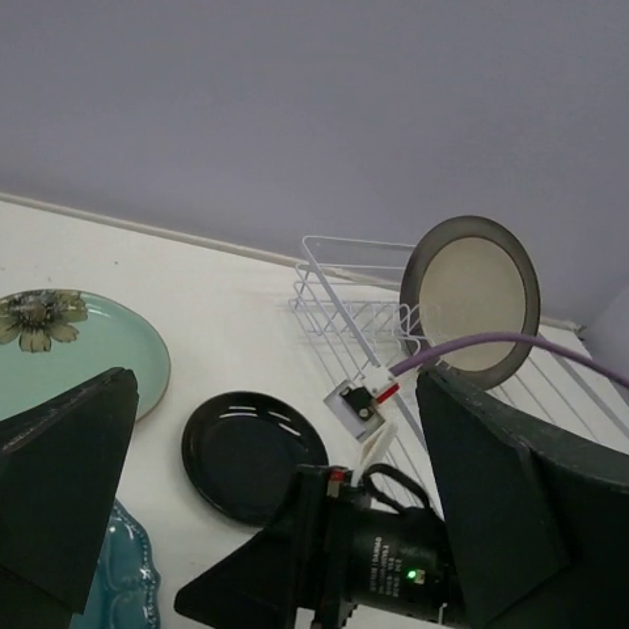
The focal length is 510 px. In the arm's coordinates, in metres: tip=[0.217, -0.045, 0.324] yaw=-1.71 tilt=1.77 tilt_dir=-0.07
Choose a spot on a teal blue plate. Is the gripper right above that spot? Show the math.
Teal blue plate: pixel (29, 346)
Going straight down, the gripper lands: below the image
Error right in the image ≈ -0.162 m
Error up in the image ≈ 0.270 m
Image right, in the arm's axes = (cos(yaw), sin(yaw)) = (cos(-1.71), sin(-1.71)) = (-0.139, -0.990)
Image up, in the arm's axes = (-sin(yaw), cos(yaw)) = (0.990, -0.139)
Move = error right * image right + error up * image up = -0.162 * (-0.139, -0.990) + 0.270 * (0.990, -0.139) = (0.290, 0.123) m
Goal = tip + move = (0.217, -0.045) + (0.290, 0.123) = (0.507, 0.078) m
Length of the move = sqrt(0.290^2 + 0.123^2) = 0.315 m
Lined up (within 0.02 m)? 0.315 >= 0.02, so no
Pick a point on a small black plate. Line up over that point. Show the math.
Small black plate: pixel (245, 439)
Going straight down, the gripper lands: below the image
Error right in the image ≈ 0.066 m
Error up in the image ≈ 0.224 m
Image right, in the arm's axes = (cos(yaw), sin(yaw)) = (cos(-1.71), sin(-1.71)) = (-0.139, -0.990)
Image up, in the arm's axes = (-sin(yaw), cos(yaw)) = (0.990, -0.139)
Move = error right * image right + error up * image up = 0.066 * (-0.139, -0.990) + 0.224 * (0.990, -0.139) = (0.213, -0.096) m
Goal = tip + move = (0.217, -0.045) + (0.213, -0.096) = (0.430, -0.141) m
Length of the move = sqrt(0.213^2 + (-0.096)^2) = 0.234 m
Lined up before moving (within 0.02 m)? 0.234 >= 0.02, so no
